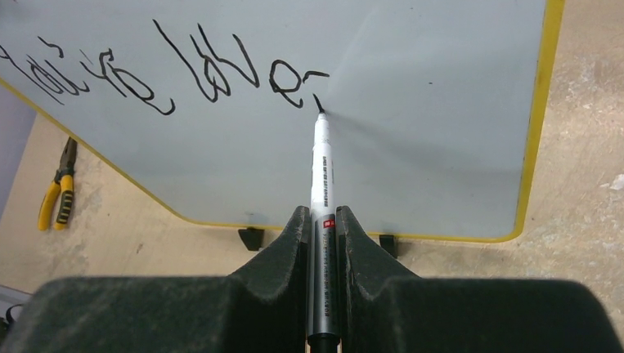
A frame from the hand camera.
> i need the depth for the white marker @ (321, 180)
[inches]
6.2 in
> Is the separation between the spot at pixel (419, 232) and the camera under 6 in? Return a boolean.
false
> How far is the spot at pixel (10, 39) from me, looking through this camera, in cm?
22.1 cm
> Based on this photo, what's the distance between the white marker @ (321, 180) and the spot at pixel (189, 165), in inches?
7.0 in
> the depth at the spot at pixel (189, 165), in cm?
29.9 cm
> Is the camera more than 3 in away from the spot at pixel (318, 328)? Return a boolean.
true
